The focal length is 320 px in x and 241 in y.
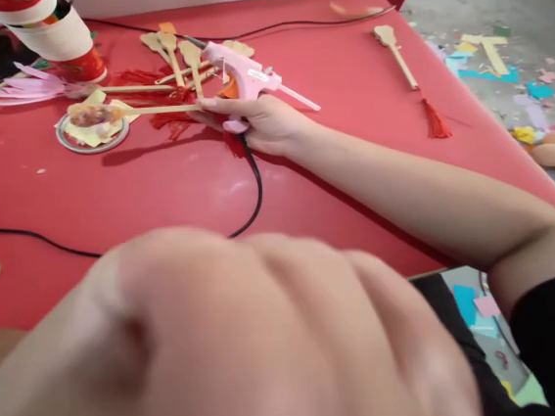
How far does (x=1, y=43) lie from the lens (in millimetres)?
336

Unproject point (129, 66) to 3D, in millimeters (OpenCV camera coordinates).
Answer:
(-215, -269, 398)

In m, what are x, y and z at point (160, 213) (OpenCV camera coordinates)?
(-0.133, 0.008, 0.360)

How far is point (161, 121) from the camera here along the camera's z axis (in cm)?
37.8

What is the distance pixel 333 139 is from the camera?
32.5 centimetres

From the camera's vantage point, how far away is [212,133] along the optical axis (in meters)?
0.387

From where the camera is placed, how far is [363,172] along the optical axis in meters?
0.333

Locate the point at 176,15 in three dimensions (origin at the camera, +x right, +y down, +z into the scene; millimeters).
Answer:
(-163, -411, 432)

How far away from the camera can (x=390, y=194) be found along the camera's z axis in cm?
33.3

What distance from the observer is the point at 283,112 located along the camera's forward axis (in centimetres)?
32.1

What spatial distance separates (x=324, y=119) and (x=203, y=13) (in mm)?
321

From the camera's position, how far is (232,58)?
0.313 metres

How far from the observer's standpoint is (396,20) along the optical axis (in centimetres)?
46.5

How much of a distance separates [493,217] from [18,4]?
495 mm
